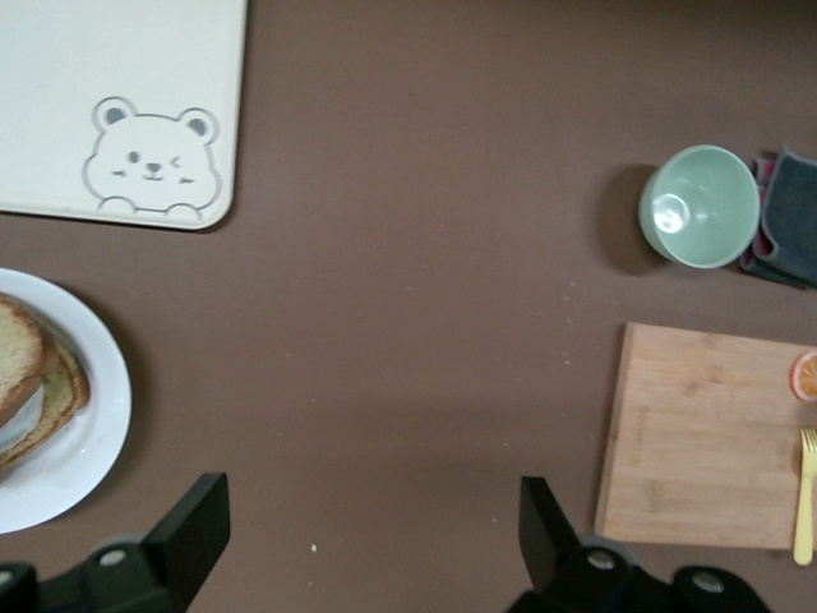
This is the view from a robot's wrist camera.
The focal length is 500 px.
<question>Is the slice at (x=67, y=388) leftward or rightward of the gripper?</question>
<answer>left</answer>
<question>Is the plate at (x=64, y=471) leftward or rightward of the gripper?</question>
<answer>left</answer>
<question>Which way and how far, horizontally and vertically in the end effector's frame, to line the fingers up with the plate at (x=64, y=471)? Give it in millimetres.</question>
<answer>left by 297 millimetres, down by 117 millimetres</answer>
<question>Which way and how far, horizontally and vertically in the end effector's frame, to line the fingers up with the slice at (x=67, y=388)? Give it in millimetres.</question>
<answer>left by 290 millimetres, down by 42 millimetres</answer>
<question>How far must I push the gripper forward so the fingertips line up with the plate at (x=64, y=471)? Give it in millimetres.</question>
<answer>264 millimetres</answer>
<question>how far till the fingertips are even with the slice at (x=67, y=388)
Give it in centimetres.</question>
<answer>26.7 centimetres</answer>
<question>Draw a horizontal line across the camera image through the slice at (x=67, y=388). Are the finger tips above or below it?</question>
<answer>below</answer>
